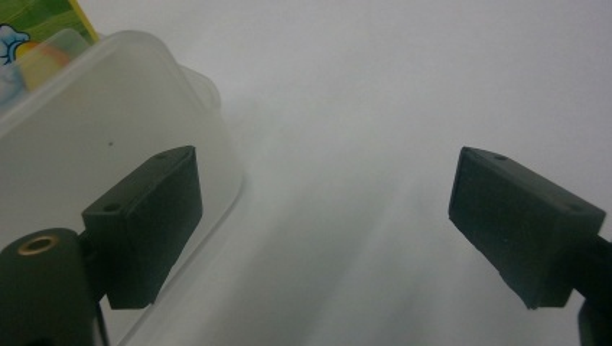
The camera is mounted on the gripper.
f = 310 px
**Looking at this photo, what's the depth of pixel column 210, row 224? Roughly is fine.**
14 centimeters

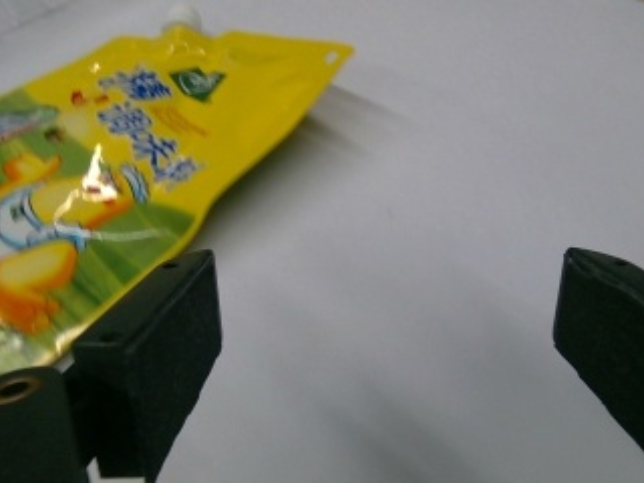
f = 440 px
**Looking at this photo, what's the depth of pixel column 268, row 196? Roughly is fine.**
20 centimeters

